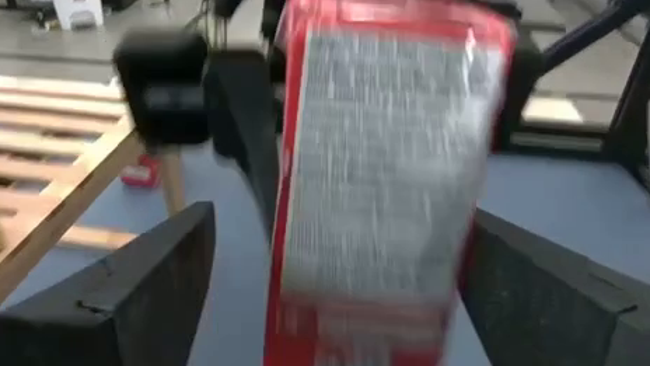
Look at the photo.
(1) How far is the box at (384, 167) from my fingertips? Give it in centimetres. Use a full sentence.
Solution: From the end effector fingertips to the box at (384, 167) it is 2.9 centimetres.
